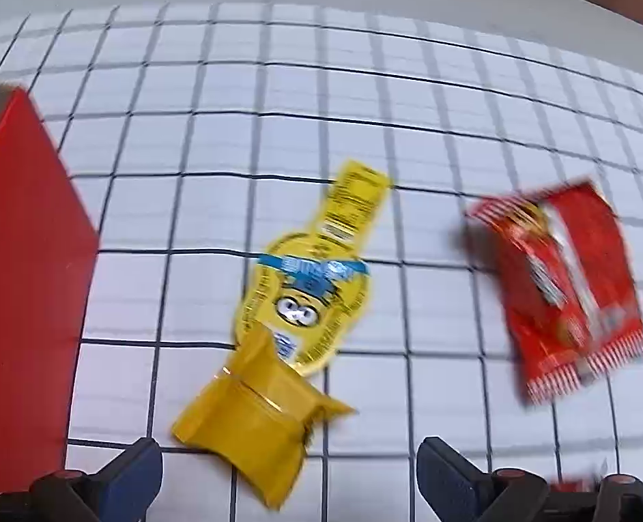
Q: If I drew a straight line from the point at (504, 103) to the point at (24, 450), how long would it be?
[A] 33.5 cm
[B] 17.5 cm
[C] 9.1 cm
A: [A] 33.5 cm
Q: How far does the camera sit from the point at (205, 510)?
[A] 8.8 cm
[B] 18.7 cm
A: [B] 18.7 cm
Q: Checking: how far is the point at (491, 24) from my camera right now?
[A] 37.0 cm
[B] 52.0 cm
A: [A] 37.0 cm
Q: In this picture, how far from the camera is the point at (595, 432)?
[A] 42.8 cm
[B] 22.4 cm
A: [B] 22.4 cm
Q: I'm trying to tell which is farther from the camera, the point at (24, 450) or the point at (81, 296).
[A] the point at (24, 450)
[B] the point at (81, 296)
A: [B] the point at (81, 296)
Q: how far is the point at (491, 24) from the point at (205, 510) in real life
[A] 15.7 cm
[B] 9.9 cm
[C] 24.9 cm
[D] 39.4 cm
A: [D] 39.4 cm
